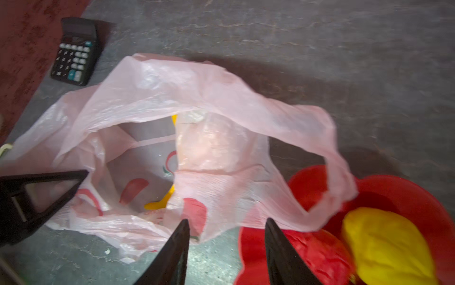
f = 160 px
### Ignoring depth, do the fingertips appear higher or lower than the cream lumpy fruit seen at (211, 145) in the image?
lower

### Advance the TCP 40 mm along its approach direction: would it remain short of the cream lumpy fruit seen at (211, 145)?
yes

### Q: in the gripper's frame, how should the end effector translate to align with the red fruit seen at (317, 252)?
93 mm right, then 76 mm down

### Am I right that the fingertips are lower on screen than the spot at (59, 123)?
yes

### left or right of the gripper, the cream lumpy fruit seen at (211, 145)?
left

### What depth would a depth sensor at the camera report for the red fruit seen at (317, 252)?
157 mm

